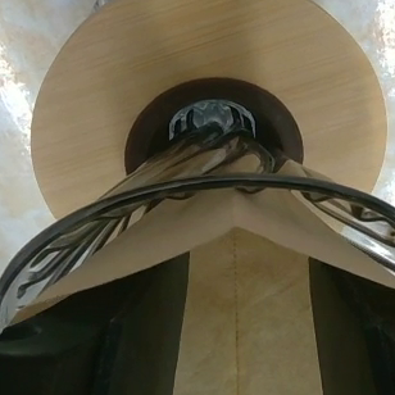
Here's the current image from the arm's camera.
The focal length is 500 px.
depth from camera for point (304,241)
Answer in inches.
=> 3.5 in
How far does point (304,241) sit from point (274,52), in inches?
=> 3.2 in
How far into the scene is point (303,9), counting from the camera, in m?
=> 0.144 m
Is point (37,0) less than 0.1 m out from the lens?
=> nope
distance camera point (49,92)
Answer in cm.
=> 15.7 cm
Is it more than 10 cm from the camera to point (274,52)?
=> yep
